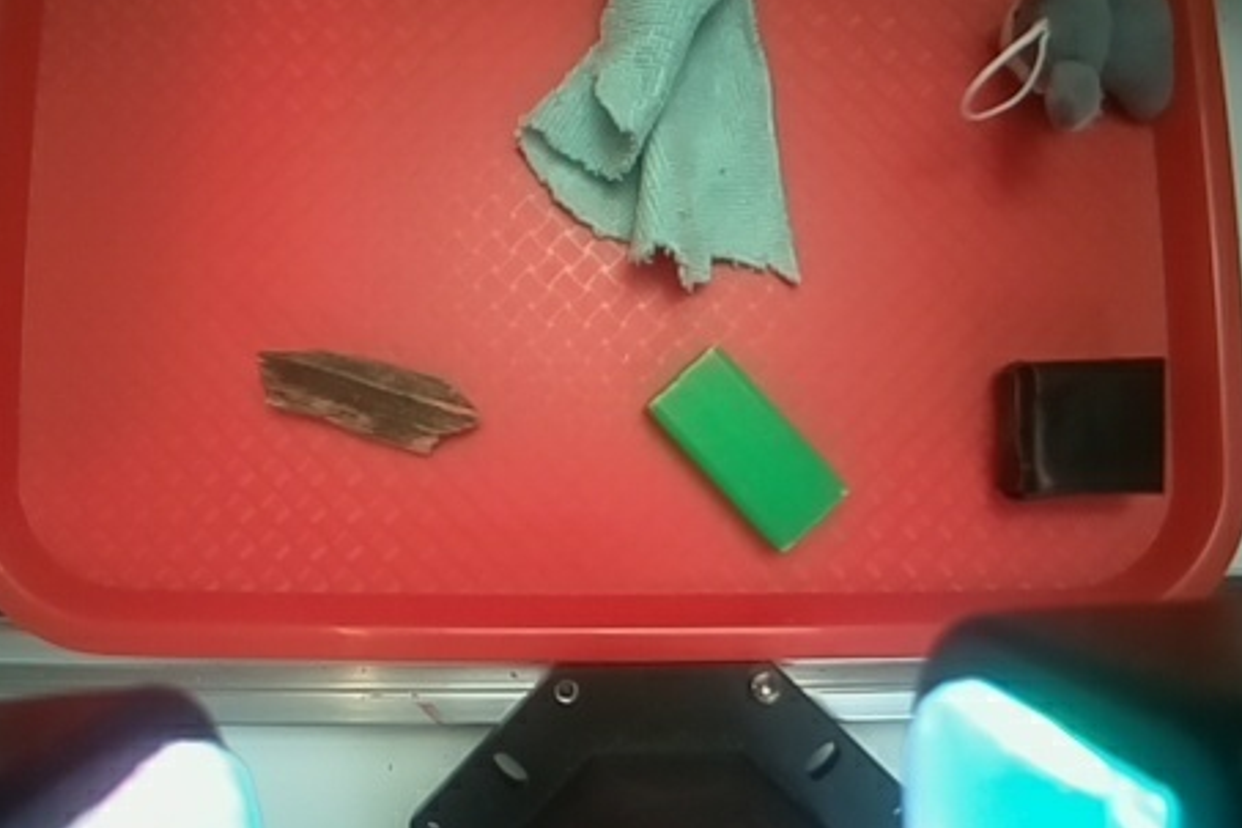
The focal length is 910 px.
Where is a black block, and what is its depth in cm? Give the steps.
Position in the image: (1081, 431)
Edge pixels: (997, 432), (1164, 426)
Size in pixels = √((1164 − 997)² + (432 − 426)²) = 167 px
Real size ≈ 5.1 cm
Distance from the camera = focal length × real size / size in pixels = 910 × 5.1 / 167 = 27.8 cm
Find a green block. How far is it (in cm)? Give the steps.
Position in the image: (747, 448)
Edge pixels: (681, 377), (816, 525)
Size in pixels = √((816 − 681)² + (525 − 377)²) = 200 px
Real size ≈ 6.3 cm
Distance from the camera = focal length × real size / size in pixels = 910 × 6.3 / 200 = 28.7 cm
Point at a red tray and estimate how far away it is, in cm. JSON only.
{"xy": [116, 91], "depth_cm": 29.9}
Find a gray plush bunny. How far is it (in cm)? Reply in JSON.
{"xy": [1087, 23], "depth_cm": 26.3}
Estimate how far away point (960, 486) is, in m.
0.298
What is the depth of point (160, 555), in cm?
29.0
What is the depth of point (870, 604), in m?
0.291
